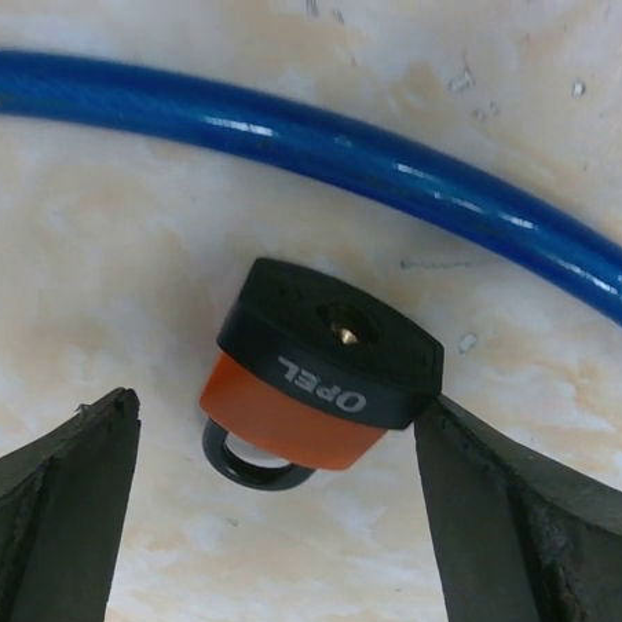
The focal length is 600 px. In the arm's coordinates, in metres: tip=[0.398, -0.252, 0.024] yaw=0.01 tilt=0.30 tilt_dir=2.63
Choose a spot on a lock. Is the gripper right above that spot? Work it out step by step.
Lock: at (325, 377)
Spot straight below the gripper: (276, 407)
Error right in the picture ≈ 0.013 m
Error up in the picture ≈ 0.028 m
Picture right, in the arm's axes = (cos(yaw), sin(yaw)) = (cos(0.01), sin(0.01)) = (1.000, 0.010)
Picture up, in the arm's axes = (-sin(yaw), cos(yaw)) = (-0.010, 1.000)
Move = error right × picture right + error up × picture up = 0.013 × (1.000, 0.010) + 0.028 × (-0.010, 1.000) = (0.013, 0.028) m
New position = tip + move = (0.398, -0.252) + (0.013, 0.028) = (0.411, -0.224) m
Length of the move = √(0.013² + 0.028²) = 0.031 m
Lined up (within 0.02 m)? 0.031 ≥ 0.02, so no
